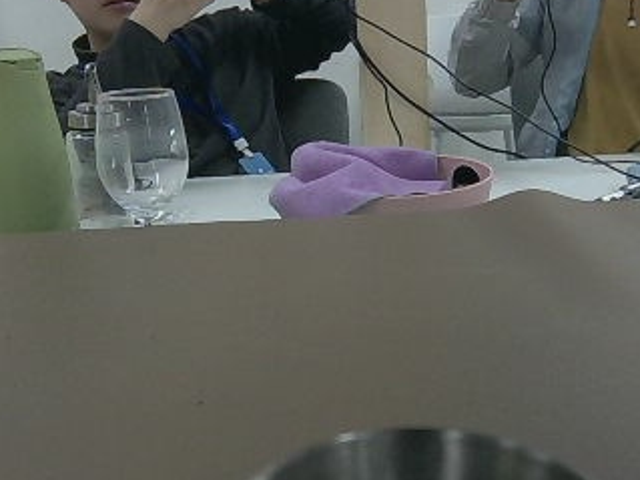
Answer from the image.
viewer distance to the spot at (x=249, y=276) = 58.1 cm
Distance (the spot at (x=27, y=71), the spot at (x=249, y=276)) = 29.1 cm
the spot at (x=344, y=221) z-depth = 69.7 cm
camera-nearest of the spot at (x=27, y=71) and the spot at (x=534, y=21) = The spot at (x=27, y=71)
which nearer the spot at (x=580, y=266) or the spot at (x=99, y=143) = The spot at (x=580, y=266)
